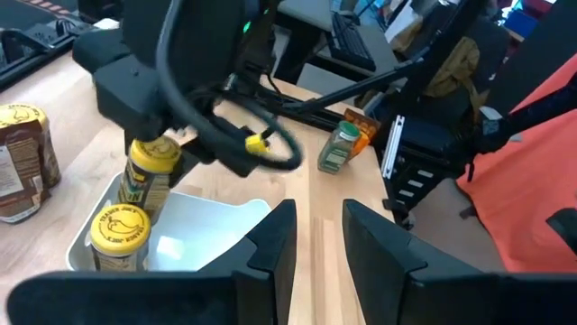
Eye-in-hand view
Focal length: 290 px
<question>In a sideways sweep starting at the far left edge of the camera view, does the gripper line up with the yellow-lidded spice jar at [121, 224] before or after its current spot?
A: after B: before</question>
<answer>B: before</answer>
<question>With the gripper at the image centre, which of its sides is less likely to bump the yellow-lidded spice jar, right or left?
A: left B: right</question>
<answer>B: right</answer>
